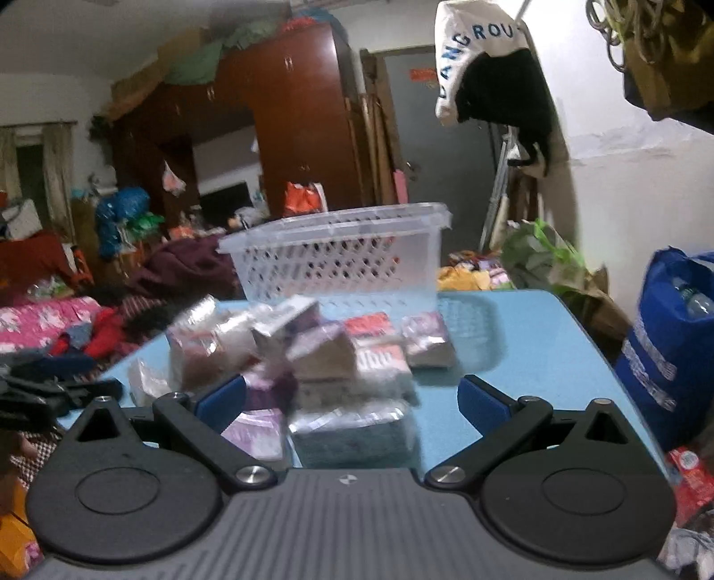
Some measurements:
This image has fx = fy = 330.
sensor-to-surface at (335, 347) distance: 0.22 m
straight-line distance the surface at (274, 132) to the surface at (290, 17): 1.13 m
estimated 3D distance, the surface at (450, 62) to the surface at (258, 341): 1.23 m
